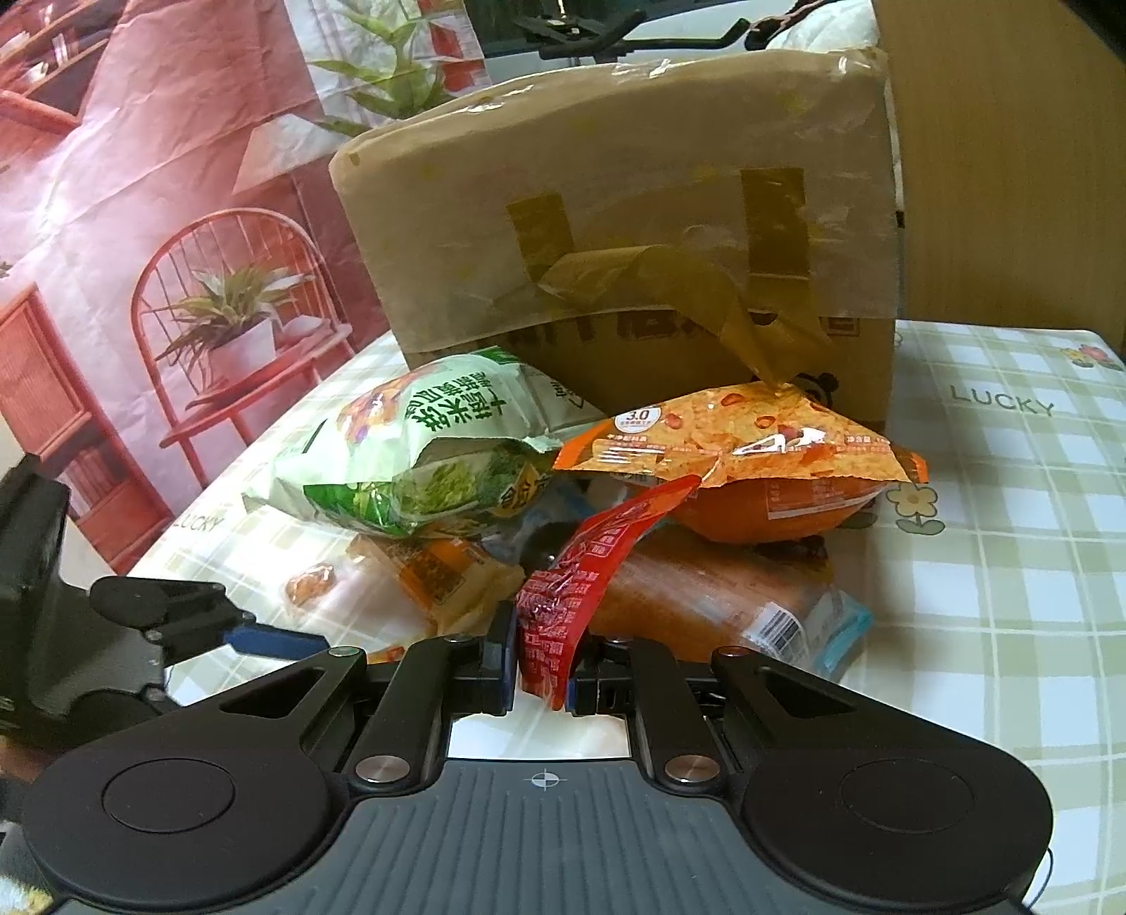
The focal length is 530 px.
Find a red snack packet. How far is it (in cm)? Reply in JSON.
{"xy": [557, 602], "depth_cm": 10.9}
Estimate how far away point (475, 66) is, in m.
0.880
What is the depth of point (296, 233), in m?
0.860
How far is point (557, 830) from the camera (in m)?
0.048
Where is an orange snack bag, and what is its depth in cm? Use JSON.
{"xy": [783, 468], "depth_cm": 15.9}
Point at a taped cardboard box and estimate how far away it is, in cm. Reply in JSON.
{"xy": [670, 230], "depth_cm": 21.8}
